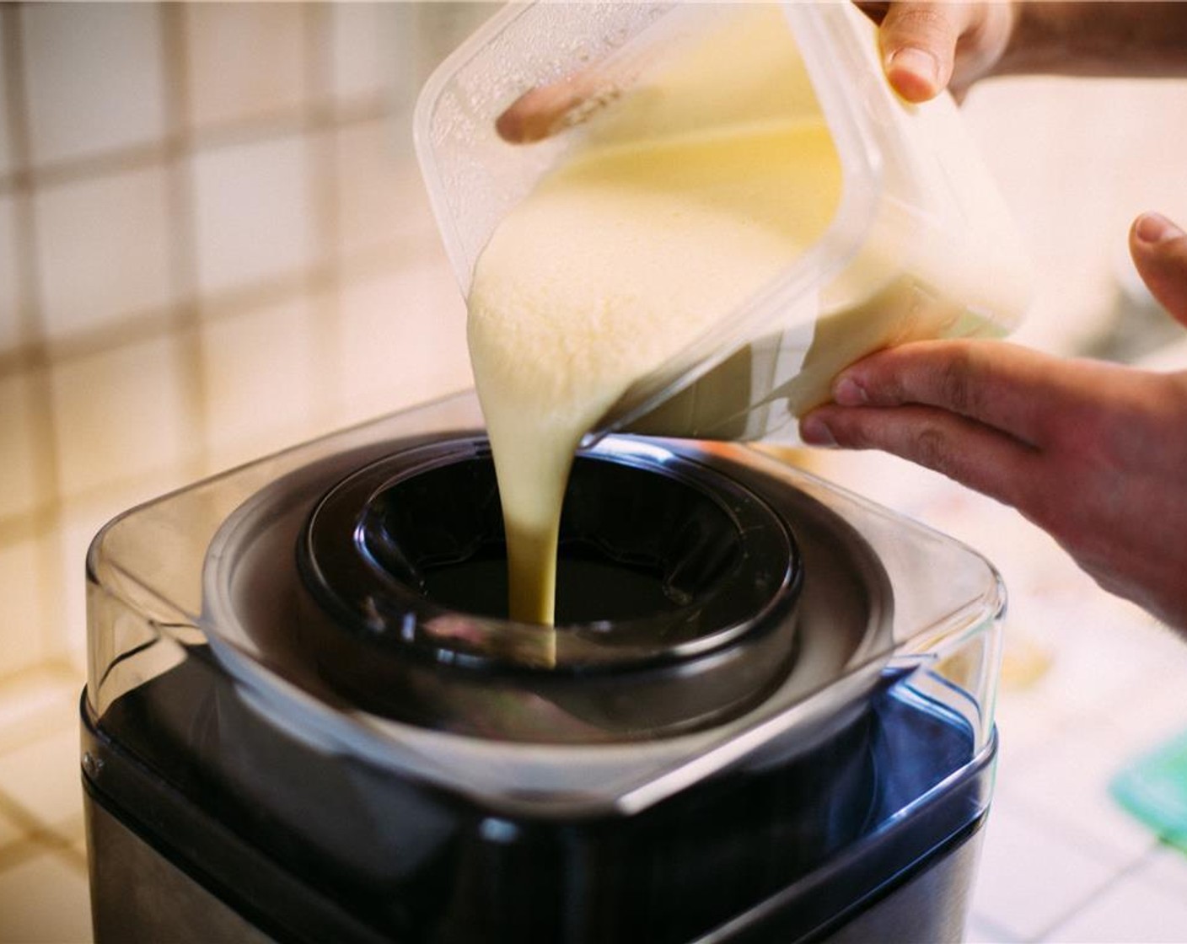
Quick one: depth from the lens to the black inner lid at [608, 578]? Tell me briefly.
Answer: 70.4 cm.
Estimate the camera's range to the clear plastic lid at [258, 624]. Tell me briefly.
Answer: Its depth is about 63.1 cm.
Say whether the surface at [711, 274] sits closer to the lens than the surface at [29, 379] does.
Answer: Yes.
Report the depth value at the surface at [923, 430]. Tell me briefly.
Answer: Roughly 66.9 cm.
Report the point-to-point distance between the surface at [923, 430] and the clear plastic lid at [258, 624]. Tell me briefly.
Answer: Best guess: 19.2 cm.
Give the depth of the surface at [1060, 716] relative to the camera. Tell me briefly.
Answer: 93.3 cm from the camera.
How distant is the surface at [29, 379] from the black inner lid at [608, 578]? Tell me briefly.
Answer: About 21.4 cm apart.
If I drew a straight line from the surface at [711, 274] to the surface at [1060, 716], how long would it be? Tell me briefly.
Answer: About 37.5 cm apart.
